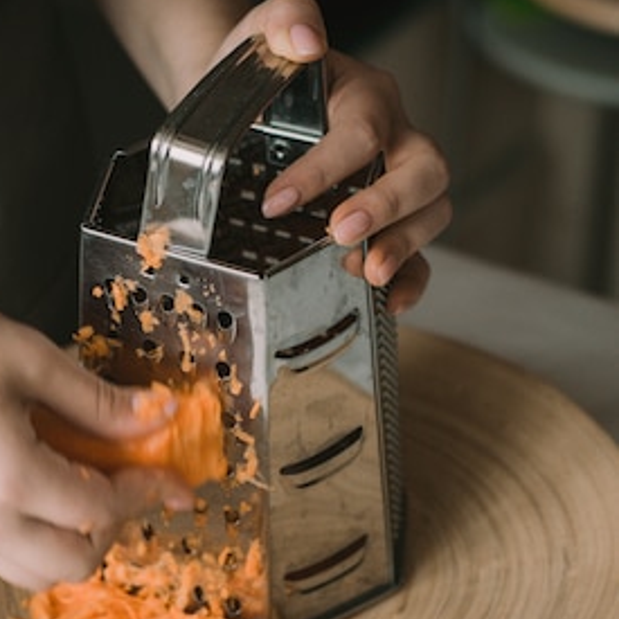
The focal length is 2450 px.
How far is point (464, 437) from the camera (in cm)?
108.2
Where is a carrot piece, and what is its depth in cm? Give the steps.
Pixel: (156, 446)
Endpoints: (41, 440), (221, 433)
Span in the image = √((221 − 41)² + (440 − 433)²) = 180 px
Physical span ≈ 6.9 cm
Depth = focal length × physical span / span in the image = 2450 × 6.9 / 180 = 93.9 cm
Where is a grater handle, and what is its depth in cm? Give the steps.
Pixel: (221, 133)
Endpoints: (142, 230), (291, 61)
Span in the image = √((291 − 142)² + (230 − 61)²) = 225 px
Physical span ≈ 8.5 cm
Depth = focal length × physical span / span in the image = 2450 × 8.5 / 225 = 92.6 cm
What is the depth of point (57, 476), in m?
0.890
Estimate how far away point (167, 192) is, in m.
0.928
